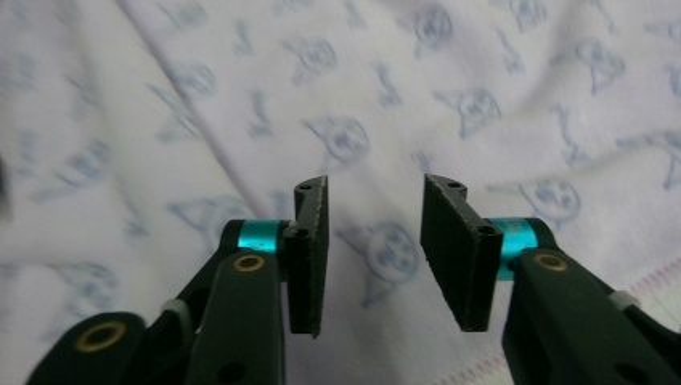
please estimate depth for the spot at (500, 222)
0.082 metres.
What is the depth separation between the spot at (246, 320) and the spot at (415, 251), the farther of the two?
0.069 metres.
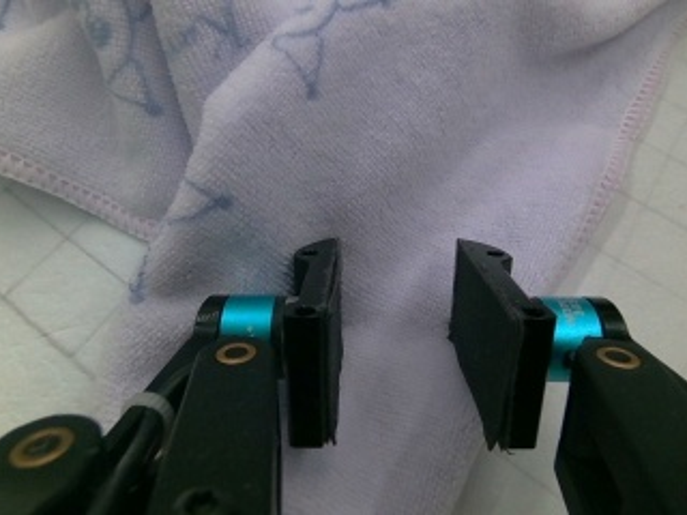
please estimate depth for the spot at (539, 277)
0.097 metres.
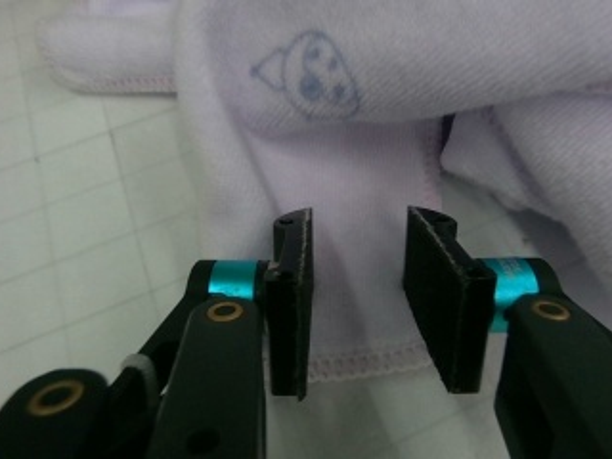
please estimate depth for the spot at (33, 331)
0.108 metres.
